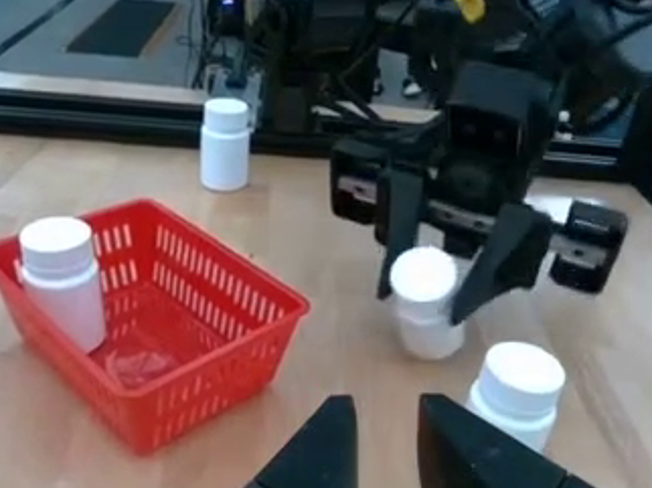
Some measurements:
The true width of the smooth round cap at column 57, row 250 is 3.5 cm.
The picture puts the smooth round cap at column 57, row 250 at a depth of 33.6 cm.
From the lens, the red basket at column 201, row 312 is about 40.4 cm away.
